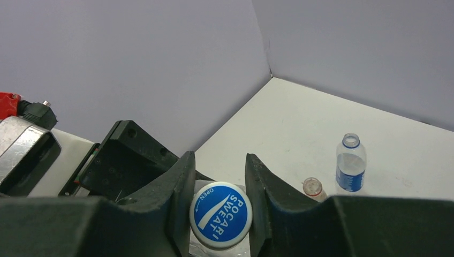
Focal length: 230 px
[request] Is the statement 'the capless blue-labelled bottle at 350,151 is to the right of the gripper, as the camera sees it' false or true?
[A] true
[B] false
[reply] A
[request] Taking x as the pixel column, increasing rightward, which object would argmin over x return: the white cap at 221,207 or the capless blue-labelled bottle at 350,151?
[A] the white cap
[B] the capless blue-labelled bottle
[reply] A
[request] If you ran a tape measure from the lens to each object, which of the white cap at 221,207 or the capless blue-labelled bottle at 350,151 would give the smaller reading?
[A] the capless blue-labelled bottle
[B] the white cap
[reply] B
